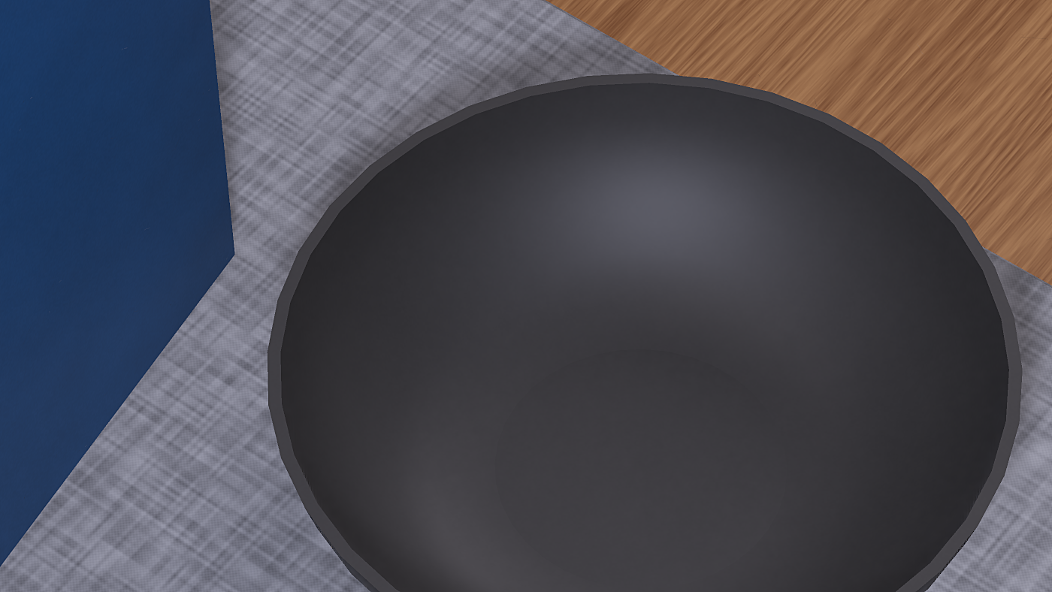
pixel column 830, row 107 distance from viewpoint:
218.8 centimetres
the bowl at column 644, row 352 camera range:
97.2 centimetres
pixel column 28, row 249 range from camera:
88.6 centimetres
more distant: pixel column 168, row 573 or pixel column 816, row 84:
pixel column 816, row 84
